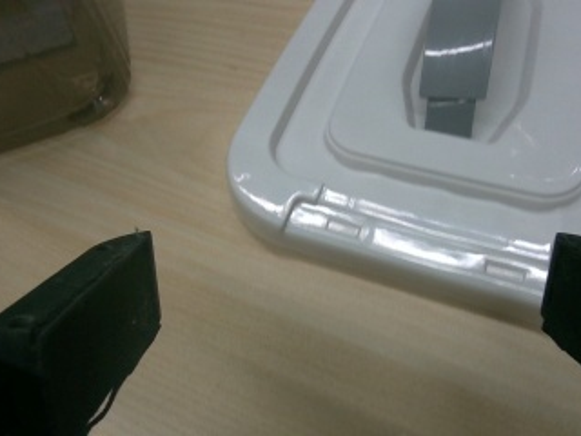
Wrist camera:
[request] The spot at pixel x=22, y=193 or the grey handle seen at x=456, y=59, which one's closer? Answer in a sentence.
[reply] The grey handle seen at x=456, y=59 is closest.
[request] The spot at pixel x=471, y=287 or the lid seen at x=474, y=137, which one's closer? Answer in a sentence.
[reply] The spot at pixel x=471, y=287 is closest.
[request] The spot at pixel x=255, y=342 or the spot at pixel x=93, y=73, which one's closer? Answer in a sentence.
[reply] The spot at pixel x=255, y=342 is closest.
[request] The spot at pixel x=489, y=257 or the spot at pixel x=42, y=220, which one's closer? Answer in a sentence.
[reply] The spot at pixel x=489, y=257 is closest.
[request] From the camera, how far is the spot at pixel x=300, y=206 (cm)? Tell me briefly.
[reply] 14.4 centimetres.
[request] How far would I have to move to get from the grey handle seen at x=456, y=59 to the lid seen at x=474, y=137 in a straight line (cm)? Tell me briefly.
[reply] ~3.1 centimetres
